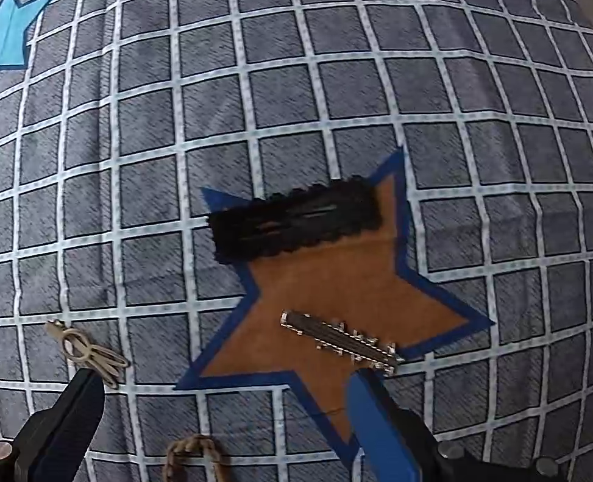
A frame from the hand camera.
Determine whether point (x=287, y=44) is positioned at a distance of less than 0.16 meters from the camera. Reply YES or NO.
NO
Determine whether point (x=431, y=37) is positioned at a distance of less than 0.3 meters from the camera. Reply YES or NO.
YES
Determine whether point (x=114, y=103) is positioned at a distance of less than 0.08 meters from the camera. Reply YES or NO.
NO
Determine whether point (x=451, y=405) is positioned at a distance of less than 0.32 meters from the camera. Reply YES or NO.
YES
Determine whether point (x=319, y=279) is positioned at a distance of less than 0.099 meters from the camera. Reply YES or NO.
NO
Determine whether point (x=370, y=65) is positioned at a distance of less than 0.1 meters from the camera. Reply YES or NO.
NO
